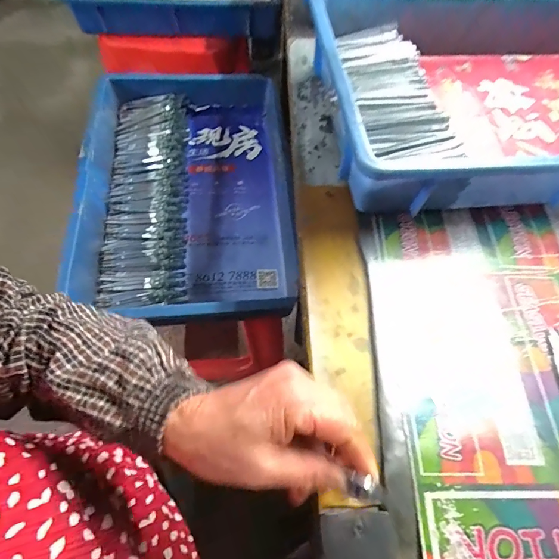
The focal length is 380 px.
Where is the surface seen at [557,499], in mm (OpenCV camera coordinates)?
(200, 158, 272)

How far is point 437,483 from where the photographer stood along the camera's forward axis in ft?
0.882

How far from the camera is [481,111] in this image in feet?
1.492

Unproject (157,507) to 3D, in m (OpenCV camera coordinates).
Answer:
(-0.110, 0.206, 0.341)

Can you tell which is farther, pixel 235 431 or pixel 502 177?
pixel 502 177

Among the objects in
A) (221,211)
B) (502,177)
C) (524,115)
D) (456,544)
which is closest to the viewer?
(456,544)

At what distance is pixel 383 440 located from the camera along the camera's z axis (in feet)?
0.926

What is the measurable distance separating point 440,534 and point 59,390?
271mm

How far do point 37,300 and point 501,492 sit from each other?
382 mm

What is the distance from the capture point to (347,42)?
465 mm

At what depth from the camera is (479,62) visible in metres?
0.511

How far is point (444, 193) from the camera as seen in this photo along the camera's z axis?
355 millimetres

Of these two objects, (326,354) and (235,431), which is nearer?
(235,431)

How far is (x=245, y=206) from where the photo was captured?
1.918 ft

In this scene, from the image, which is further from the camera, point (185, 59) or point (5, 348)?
point (185, 59)

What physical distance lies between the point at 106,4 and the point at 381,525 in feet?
2.896

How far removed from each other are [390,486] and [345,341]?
0.360 feet

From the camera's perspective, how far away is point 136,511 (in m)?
0.325

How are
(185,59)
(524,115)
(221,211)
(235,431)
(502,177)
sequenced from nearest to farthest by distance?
1. (235,431)
2. (502,177)
3. (524,115)
4. (221,211)
5. (185,59)

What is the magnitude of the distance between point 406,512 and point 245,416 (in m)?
0.145

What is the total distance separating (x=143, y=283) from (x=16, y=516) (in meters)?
0.306

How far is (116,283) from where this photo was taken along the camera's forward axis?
0.498m

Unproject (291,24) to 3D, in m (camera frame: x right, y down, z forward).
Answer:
(0.018, -0.374, 0.555)
